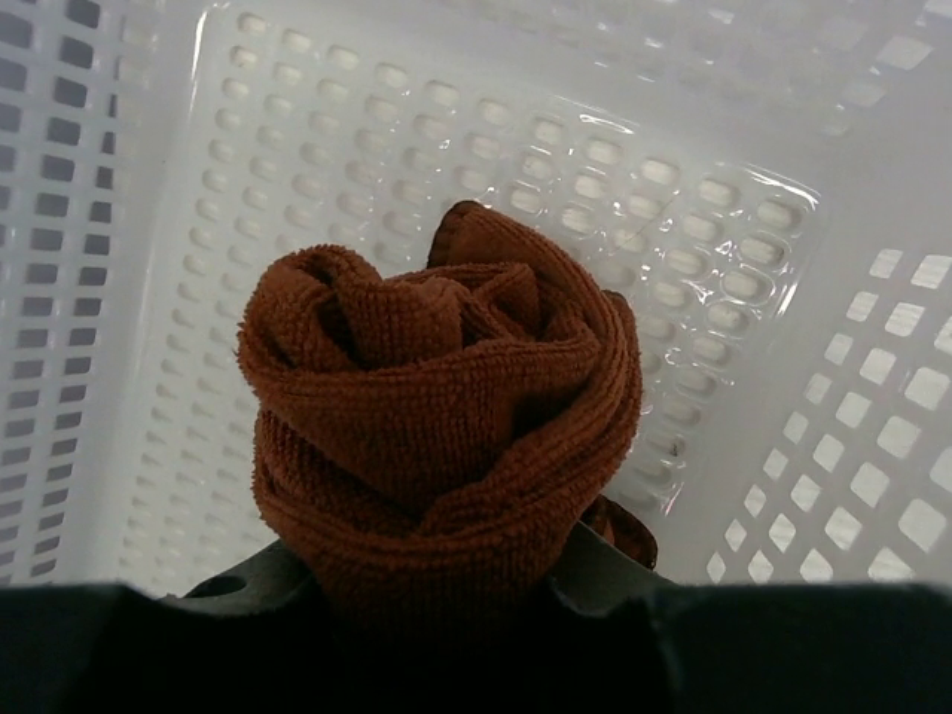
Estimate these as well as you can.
What's the actual width across the brown towel at (451, 405)? Round it. Tell me briefly.
6 cm, roughly.
